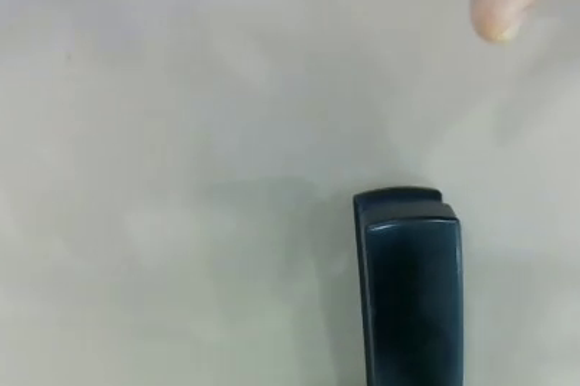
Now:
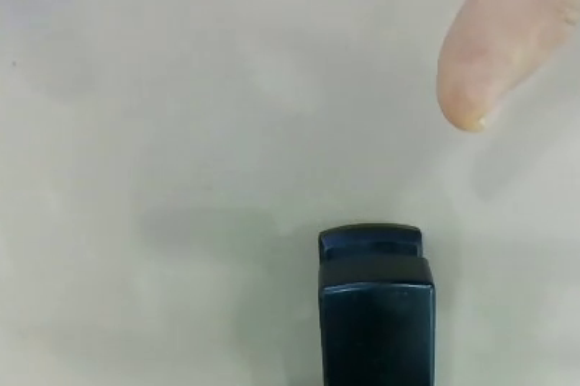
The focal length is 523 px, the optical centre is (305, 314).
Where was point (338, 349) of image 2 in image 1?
[381, 278]
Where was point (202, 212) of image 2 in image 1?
[248, 182]
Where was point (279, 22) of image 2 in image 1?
[312, 18]
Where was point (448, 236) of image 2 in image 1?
[464, 198]
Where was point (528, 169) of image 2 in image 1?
[530, 138]
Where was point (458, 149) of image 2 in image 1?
[469, 122]
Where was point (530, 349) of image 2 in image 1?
[540, 296]
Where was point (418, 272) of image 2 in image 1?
[444, 212]
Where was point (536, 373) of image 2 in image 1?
[546, 319]
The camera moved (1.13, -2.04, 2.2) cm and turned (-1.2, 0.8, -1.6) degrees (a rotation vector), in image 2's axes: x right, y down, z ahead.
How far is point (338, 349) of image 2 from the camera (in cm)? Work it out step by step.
Same point in image 1: (381, 278)
Lens distortion: small
Without the rotation = (381, 278) rotated by (1.2, -0.8, 1.6) degrees = (375, 269)
Parallax in y = 269 - 349 = -80 px
Pixels from centre = 269 - 314 = -45 px
Depth = (focal length · move down - pixels from centre · move ahead) / parallax = (523 · (-2.04) - (-45) · 2.2) / (-80) = (-1066.92 - (-99)) / (-80) = -967.92 / (-80) = 12.1 cm
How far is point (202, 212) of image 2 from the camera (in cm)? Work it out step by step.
Same point in image 1: (248, 182)
Lens distortion: small
Without the rotation = (248, 182) rotated by (1.2, -0.8, 1.6) degrees = (244, 168)
Parallax in y = 168 - 212 = -44 px
Pixels from centre = 168 - 314 = -146 px
Depth = (focal length · move down - pixels from centre · move ahead) / parallax = (523 · (-2.04) - (-146) · 2.2) / (-44) = (-1066.92 - (-321.2)) / (-44) = -745.72 / (-44) = 16.9 cm
